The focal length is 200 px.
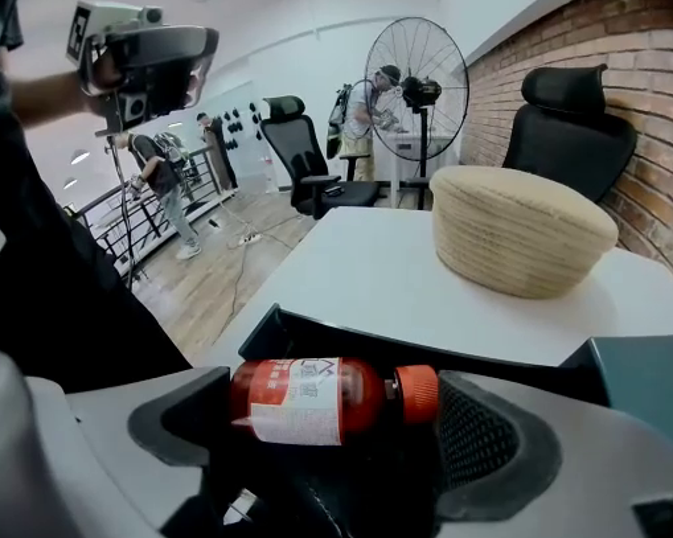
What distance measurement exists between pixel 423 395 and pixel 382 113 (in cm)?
218.2

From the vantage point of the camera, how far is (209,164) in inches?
122.00

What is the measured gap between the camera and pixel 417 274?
218 millimetres

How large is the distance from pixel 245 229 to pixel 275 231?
0.49 m

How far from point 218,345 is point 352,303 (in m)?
0.14

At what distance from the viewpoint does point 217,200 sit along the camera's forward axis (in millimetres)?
3226

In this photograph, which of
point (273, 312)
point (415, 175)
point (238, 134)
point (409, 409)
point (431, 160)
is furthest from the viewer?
point (238, 134)

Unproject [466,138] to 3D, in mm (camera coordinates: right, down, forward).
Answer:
(1348, -1373, 1681)

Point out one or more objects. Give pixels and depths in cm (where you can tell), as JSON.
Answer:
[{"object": "open black box", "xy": [290, 331], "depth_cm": 14.2}, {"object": "small red bottle", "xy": [317, 401], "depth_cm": 7.0}, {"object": "standing fan", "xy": [419, 89]}]

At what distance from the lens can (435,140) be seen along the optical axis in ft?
5.34

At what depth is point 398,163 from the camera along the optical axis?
7.436 feet

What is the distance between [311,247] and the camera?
0.29 metres

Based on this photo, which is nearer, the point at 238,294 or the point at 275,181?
the point at 238,294

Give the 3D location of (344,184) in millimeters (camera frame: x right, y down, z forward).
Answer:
(64, -668, 1514)

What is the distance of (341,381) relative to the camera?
0.07m

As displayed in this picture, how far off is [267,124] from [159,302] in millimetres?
1709

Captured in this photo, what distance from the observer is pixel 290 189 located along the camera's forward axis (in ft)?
10.37

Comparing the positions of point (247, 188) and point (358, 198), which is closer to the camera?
point (358, 198)
